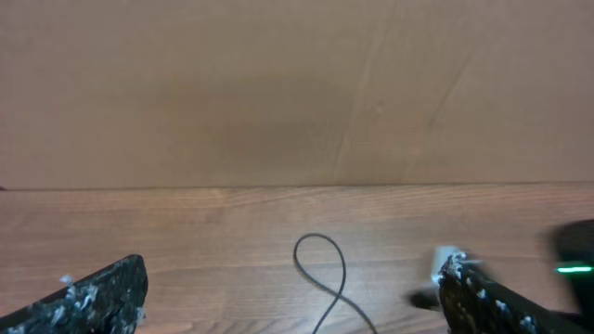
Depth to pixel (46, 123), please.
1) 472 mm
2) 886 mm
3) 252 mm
1

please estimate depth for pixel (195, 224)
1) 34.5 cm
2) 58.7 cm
2

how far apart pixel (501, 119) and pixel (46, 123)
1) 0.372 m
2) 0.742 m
2

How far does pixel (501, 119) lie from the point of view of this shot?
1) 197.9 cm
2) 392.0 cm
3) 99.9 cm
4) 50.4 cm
4

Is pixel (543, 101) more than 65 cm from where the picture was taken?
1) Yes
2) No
2

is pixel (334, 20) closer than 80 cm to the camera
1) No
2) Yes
2

